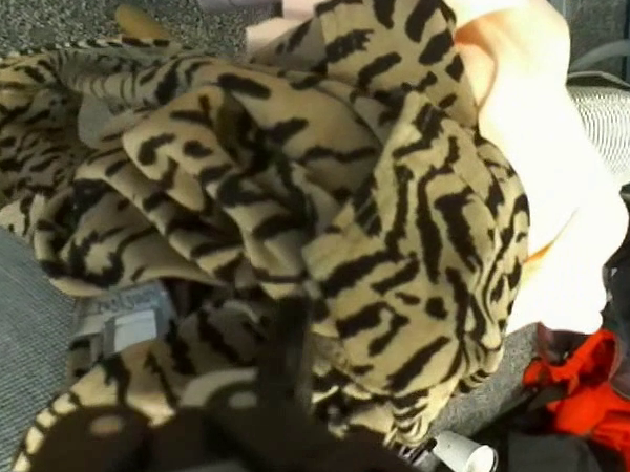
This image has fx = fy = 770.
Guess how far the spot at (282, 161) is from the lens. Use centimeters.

That's 16.5 cm.

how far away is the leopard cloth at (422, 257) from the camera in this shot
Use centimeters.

15.8 cm, roughly.

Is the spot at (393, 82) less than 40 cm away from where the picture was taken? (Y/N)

Y.

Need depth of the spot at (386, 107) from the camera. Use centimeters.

It's about 17.3 cm away.

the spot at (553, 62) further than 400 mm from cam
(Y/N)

N.

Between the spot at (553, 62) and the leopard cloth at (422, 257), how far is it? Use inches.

Best guess: 3.7 in.

